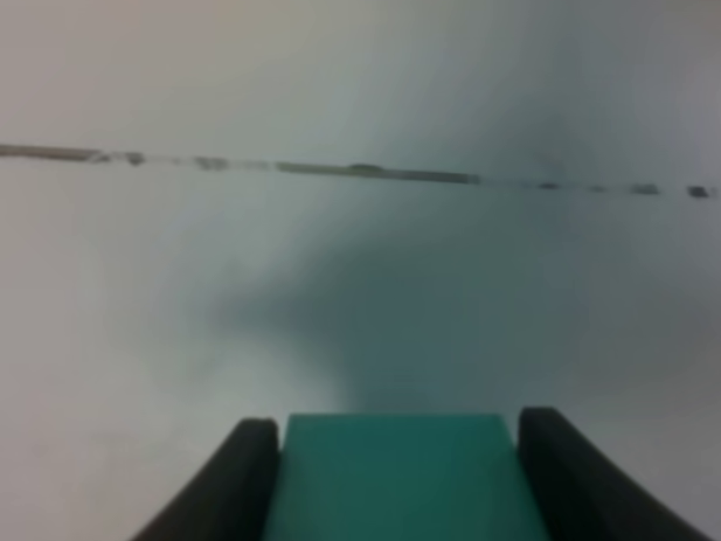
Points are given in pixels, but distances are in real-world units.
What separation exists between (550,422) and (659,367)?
0.06m

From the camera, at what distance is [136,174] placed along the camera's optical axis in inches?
6.58

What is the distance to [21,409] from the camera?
176mm

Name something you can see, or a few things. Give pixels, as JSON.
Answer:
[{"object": "green block", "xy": [399, 481]}]

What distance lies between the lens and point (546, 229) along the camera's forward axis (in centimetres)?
16.4

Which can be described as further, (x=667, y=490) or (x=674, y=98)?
(x=674, y=98)

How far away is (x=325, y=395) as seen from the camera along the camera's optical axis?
172 millimetres

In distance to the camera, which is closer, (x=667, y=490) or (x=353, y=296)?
(x=667, y=490)

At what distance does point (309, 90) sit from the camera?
0.16 m

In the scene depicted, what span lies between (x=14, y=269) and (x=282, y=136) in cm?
7.1

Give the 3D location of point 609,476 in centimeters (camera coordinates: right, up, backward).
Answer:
(3.8, -3.1, -10.8)

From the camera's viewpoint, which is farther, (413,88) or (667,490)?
(413,88)

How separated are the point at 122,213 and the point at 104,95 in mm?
27

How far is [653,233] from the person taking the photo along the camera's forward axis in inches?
6.43

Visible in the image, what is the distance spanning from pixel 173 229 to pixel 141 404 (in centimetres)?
4.4

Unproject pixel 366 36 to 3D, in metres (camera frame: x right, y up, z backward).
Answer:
(0.001, 0.052, -0.161)

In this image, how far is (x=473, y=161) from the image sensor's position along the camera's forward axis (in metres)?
0.16

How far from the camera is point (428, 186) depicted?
16.4 cm
